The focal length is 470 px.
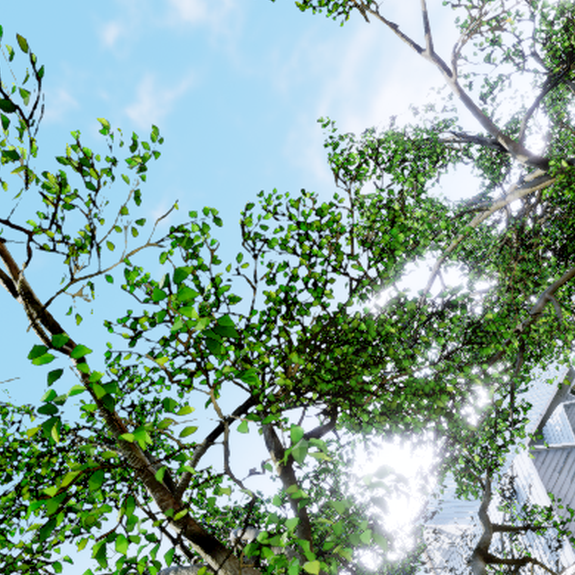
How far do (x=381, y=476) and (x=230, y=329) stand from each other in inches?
44.1

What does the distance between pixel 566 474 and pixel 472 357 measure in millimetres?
6195

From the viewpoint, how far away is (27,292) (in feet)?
20.0

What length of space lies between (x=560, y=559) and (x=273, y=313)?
63.9ft

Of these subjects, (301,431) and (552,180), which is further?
(552,180)

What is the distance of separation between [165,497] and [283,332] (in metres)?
2.84

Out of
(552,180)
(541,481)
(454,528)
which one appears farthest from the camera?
(454,528)

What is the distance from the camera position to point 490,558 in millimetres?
7523

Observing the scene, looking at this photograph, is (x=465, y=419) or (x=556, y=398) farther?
(x=556, y=398)

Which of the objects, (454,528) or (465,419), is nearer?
(465,419)

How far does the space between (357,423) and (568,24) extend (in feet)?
33.9

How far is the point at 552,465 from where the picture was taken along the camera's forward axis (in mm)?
21065

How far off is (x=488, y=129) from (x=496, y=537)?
2141 centimetres

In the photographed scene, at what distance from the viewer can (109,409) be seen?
2.46 metres

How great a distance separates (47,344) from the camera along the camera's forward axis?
19.2 feet

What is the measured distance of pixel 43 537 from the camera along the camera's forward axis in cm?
263

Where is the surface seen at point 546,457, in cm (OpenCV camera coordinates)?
(1159, 772, 2133)

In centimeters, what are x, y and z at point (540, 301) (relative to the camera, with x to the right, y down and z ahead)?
(581, 35, 1104)

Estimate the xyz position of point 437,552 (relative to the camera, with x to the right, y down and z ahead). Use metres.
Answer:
(10.02, 17.92, 31.60)

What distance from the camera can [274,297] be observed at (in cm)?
703

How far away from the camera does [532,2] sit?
964 centimetres

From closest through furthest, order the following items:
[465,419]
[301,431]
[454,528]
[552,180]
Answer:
[301,431] → [465,419] → [552,180] → [454,528]

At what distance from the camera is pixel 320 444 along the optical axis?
233 cm
